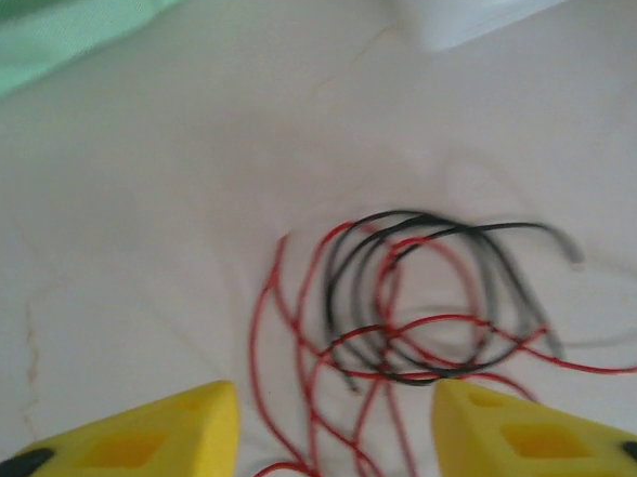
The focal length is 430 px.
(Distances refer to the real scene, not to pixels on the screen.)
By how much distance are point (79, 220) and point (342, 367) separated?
0.178m

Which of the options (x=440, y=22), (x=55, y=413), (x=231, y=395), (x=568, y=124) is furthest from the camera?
(x=568, y=124)

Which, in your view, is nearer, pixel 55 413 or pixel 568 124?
pixel 55 413

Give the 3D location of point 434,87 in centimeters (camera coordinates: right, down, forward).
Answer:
(7.3, -9.5, 26.5)

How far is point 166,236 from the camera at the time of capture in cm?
25.4

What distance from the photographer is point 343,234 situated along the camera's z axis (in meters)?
0.252

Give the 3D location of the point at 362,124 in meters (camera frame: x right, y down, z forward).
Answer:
(0.027, -0.070, 0.262)

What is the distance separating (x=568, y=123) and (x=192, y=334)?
0.857 ft

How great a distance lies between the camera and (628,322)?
24.2cm

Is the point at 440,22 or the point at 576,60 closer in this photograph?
the point at 440,22

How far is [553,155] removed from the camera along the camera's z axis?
0.258 metres

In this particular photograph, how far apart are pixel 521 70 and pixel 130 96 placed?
246mm

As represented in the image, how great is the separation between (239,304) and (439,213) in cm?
12.9

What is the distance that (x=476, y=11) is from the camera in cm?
20.5

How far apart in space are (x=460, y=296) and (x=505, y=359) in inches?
1.70

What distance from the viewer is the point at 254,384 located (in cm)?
24.0

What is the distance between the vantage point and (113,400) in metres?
0.240

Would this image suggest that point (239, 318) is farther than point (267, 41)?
No

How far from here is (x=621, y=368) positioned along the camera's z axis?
23.8 cm

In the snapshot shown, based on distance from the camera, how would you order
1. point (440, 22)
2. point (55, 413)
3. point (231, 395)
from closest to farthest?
point (231, 395) < point (440, 22) < point (55, 413)

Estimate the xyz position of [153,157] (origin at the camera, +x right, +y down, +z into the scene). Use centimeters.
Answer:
(-10.0, -4.9, 26.1)

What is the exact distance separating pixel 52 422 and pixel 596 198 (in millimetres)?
343

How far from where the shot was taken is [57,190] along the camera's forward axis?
259 mm
